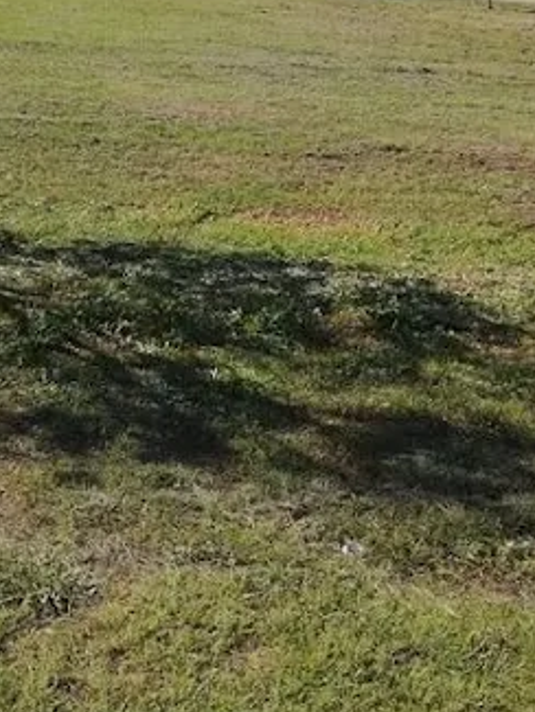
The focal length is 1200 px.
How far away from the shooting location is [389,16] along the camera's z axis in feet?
117

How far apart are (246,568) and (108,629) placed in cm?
66

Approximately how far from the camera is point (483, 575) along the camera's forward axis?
4585 mm

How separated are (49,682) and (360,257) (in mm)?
6547

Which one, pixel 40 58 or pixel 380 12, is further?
pixel 380 12

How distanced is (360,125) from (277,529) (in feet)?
37.6

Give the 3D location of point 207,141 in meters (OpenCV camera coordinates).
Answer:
(-0.72, -2.58, 14.26)

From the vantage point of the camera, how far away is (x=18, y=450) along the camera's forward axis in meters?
5.42

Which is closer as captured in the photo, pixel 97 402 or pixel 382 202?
pixel 97 402

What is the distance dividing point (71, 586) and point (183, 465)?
113 centimetres

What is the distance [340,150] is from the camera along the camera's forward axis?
1402cm

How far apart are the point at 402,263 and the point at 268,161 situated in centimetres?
411

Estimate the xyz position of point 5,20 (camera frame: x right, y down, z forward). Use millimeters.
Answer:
(-5993, -7691, 26708)

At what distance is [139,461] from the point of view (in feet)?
17.6

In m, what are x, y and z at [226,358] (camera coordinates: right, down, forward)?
(-0.23, 0.01, 6.83)

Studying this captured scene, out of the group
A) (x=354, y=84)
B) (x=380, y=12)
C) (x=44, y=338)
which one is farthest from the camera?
(x=380, y=12)

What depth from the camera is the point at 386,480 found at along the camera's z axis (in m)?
5.31

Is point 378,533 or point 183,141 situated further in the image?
point 183,141

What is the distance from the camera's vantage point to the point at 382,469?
17.8 ft

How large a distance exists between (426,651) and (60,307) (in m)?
4.17

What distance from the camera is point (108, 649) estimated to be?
3961 mm

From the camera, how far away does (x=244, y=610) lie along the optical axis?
4238 mm

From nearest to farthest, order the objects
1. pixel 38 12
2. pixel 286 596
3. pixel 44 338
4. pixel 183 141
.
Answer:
pixel 286 596
pixel 44 338
pixel 183 141
pixel 38 12
